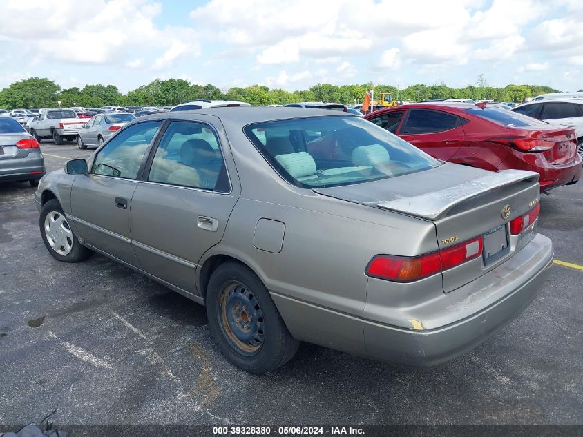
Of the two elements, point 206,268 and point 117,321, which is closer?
point 206,268

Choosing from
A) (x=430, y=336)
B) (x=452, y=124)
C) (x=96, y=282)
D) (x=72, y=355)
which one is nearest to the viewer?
(x=430, y=336)

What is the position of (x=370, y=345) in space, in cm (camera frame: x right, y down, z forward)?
(37, 60, 222)

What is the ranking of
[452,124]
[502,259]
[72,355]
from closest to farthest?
[502,259] < [72,355] < [452,124]

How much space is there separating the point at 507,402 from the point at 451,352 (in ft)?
2.26

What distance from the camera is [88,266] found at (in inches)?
188

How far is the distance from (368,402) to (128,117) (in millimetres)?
17678

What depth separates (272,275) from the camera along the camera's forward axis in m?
2.47

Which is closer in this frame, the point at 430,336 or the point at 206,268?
the point at 430,336

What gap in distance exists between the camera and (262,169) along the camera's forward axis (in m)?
2.73

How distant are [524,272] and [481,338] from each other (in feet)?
1.89

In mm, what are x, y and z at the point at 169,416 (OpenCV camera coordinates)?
(-649, 1055, 2493)

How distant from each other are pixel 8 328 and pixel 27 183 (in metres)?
7.87

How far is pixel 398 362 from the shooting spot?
2.20 metres

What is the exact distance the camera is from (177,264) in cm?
316

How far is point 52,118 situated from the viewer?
21789 millimetres

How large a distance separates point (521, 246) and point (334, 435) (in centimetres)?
158

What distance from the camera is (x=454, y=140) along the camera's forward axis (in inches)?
250

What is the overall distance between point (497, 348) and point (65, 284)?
3.69 m

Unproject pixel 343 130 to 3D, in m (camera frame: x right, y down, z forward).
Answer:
(0.38, -0.64, 3.37)

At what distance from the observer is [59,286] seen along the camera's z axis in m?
4.31

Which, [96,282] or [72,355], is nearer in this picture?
[72,355]

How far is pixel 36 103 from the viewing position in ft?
230
